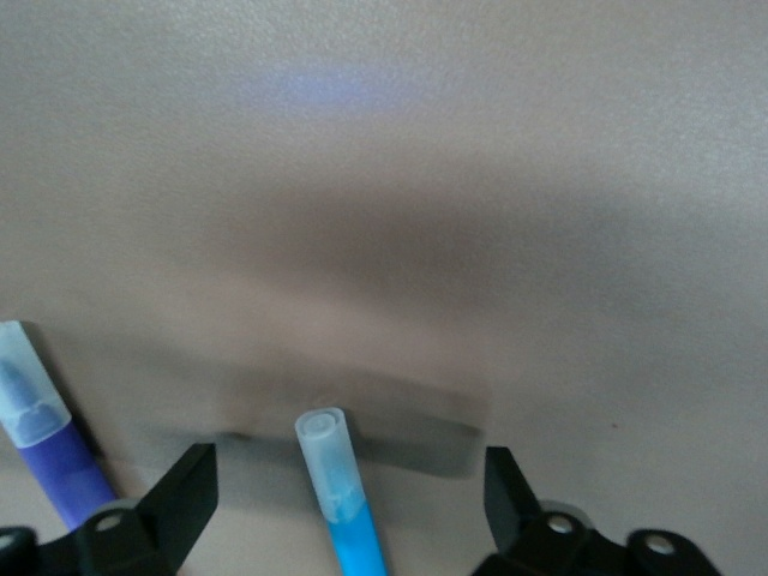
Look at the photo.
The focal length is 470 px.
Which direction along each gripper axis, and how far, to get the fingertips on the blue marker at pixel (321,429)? 1.0 centimetres to the left, 1.9 centimetres up, 1.9 centimetres back
